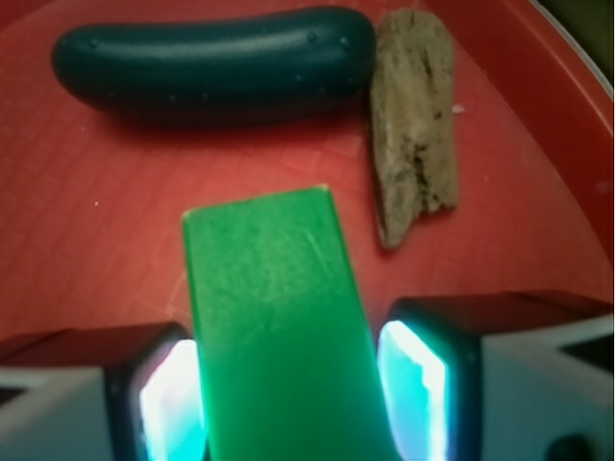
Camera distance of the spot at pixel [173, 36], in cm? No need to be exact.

About 9 cm

